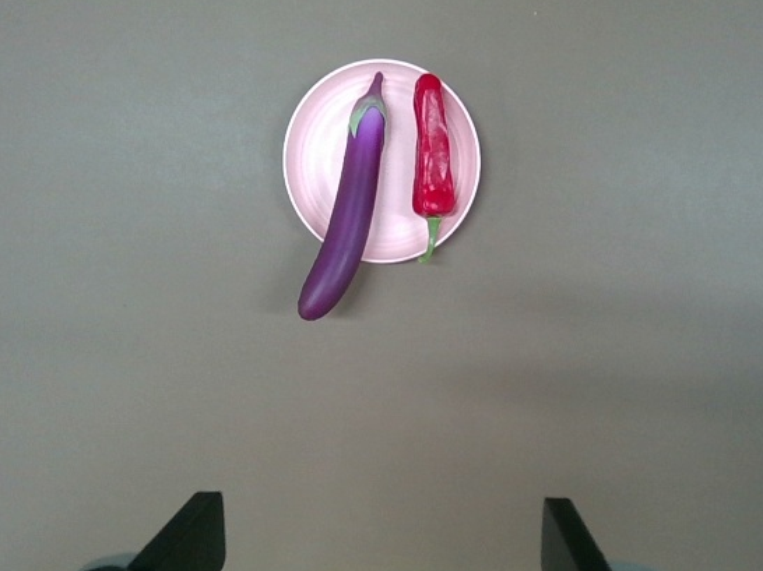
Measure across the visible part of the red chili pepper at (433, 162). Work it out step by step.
Actual span ≈ 16.7 cm
Edges: (433, 74), (433, 249)
Apparent span = 249 - 74 = 175 px
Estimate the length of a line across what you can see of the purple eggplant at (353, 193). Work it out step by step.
Actual span ≈ 22.2 cm
Edges: (319, 317), (381, 98)
Apparent span = sqrt((381 - 319)^2 + (317 - 98)^2) = 228 px
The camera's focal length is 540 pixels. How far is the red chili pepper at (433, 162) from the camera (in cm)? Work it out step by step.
Distance = focal length * actual span / apparent span = 540 * 16.7 / 175 = 51.5 cm
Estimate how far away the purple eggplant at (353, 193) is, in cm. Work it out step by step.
Distance = focal length * actual span / apparent span = 540 * 22.2 / 228 = 52.6 cm
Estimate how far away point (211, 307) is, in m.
0.593
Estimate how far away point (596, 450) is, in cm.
62.9
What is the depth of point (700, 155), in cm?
56.7
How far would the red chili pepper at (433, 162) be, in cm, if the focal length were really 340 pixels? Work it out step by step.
Distance = focal length * actual span / apparent span = 340 * 16.7 / 175 = 32.4 cm
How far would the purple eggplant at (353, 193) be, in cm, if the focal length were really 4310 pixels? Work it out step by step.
Distance = focal length * actual span / apparent span = 4310 * 22.2 / 228 = 419.7 cm
